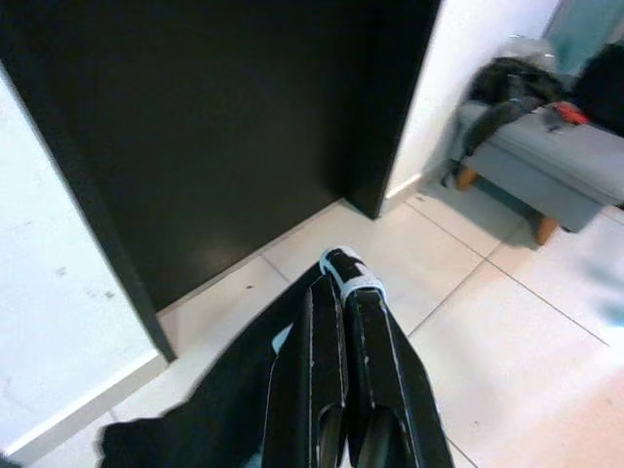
Query: What depth does the camera see point (104, 256) at (inches)?
Result: 24.5
Query: What depth does the camera see point (501, 267) at (inches)?
Result: 49.3
Query: What depth does the camera see point (342, 439) at (inches)?
Result: 2.9
Query: What depth does the camera see point (577, 215) at (inches)?
Result: 46.4
Query: What depth does the camera see point (392, 144) at (inches)?
Result: 44.4
Query: What depth does the camera see point (64, 139) at (inches)?
Result: 18.9
